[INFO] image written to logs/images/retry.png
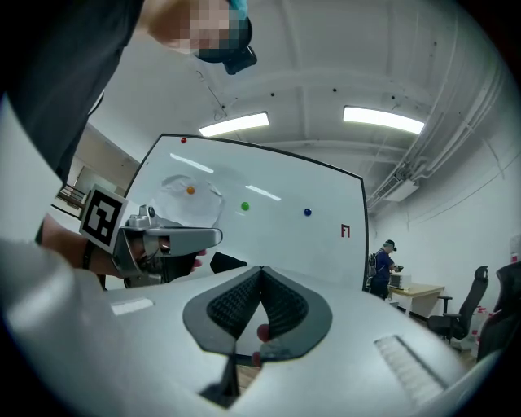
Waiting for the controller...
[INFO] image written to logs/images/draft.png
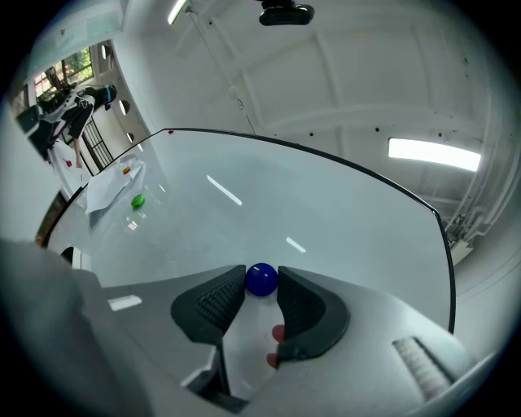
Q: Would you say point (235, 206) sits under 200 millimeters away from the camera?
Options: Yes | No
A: Yes
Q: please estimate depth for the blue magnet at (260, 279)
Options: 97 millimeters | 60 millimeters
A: 97 millimeters
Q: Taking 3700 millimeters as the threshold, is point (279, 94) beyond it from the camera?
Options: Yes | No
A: No
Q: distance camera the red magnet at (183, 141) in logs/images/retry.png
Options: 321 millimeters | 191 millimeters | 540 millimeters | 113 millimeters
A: 540 millimeters
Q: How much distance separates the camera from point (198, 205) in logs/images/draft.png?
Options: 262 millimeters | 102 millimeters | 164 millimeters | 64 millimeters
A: 164 millimeters
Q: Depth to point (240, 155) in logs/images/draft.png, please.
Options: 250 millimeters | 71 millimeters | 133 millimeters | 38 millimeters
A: 250 millimeters
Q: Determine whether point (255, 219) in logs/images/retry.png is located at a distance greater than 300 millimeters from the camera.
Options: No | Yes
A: Yes
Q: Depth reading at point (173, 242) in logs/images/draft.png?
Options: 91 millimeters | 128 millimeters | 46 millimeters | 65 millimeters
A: 128 millimeters
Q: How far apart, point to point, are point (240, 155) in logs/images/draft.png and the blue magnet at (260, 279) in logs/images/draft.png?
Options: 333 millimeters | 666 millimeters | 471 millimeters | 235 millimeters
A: 235 millimeters
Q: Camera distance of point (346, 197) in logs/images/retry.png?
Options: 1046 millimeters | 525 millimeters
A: 525 millimeters
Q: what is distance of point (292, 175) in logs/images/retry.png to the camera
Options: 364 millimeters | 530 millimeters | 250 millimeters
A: 530 millimeters
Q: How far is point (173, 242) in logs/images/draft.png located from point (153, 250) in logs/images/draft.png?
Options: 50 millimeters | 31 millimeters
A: 31 millimeters
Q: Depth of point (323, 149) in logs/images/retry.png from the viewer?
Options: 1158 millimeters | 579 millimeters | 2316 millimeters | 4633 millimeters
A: 2316 millimeters
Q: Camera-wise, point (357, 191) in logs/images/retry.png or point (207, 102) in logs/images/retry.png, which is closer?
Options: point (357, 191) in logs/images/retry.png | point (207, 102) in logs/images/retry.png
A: point (357, 191) in logs/images/retry.png
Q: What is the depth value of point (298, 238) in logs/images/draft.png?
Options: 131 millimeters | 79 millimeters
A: 131 millimeters
